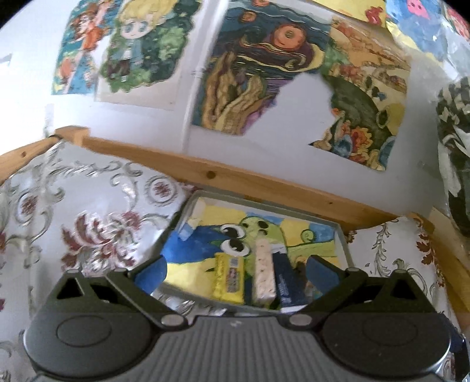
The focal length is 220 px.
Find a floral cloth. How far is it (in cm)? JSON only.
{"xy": [88, 212], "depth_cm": 30.0}
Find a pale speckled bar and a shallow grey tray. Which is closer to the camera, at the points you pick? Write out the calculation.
Pale speckled bar: pixel (263, 272), depth ≈ 33.4 cm
Shallow grey tray: pixel (345, 244), depth ≈ 43.0 cm
Depths: 33.4 < 43.0
Closer to the camera: pale speckled bar
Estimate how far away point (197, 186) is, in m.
0.483
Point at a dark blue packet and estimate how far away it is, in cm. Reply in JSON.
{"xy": [289, 279], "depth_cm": 33.2}
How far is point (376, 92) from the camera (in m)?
0.407
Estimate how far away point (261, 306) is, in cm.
29.9
